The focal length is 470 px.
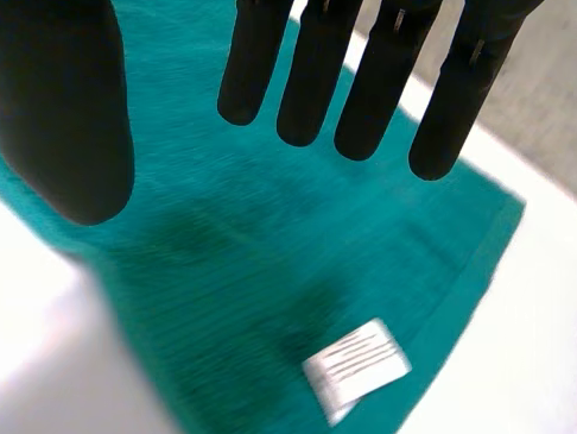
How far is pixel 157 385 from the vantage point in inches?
6.93

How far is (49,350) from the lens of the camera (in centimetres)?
16.8

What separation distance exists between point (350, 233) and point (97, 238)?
149 mm

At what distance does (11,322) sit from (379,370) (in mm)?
155

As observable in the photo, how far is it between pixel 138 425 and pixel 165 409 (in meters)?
0.011

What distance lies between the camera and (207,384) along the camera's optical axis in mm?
185

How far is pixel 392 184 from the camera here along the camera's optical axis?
0.349 meters

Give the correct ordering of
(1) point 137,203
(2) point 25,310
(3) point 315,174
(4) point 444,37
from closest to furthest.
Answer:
(2) point 25,310 → (1) point 137,203 → (3) point 315,174 → (4) point 444,37

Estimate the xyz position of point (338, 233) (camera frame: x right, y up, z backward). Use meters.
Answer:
(0.030, -0.010, -0.285)

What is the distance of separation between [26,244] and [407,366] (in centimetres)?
18.3

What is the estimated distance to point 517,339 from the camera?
0.955ft

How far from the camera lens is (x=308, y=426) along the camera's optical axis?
19.1 centimetres

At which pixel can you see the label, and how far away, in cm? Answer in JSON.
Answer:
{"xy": [355, 365], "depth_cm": 21.2}

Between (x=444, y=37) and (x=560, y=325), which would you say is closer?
(x=560, y=325)

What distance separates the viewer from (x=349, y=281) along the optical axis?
0.856ft

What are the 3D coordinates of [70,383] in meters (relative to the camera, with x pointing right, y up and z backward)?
(-0.078, -0.059, -0.163)

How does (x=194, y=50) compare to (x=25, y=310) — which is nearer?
(x=25, y=310)

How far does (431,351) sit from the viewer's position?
0.812 ft
